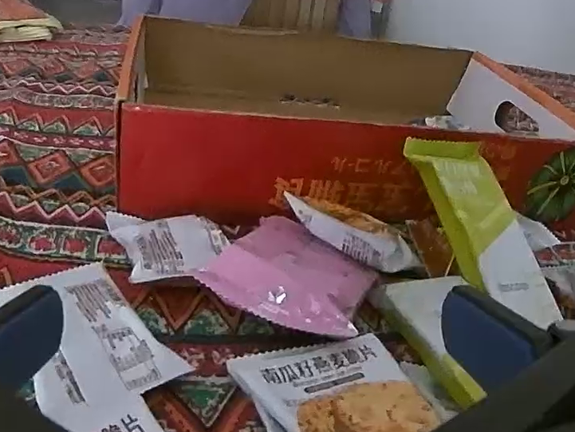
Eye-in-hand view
1. Which image half, left or right, should the arm drop a lid in so it is on the other side from the white snack packet at pixel x=168, y=247?
Right.
2. A mislabeled point sits on the white snack packet at pixel x=168, y=247 although it was supposed to mark the pink packet at pixel x=279, y=273. Is the mistake an offset to the left or right?
Left.
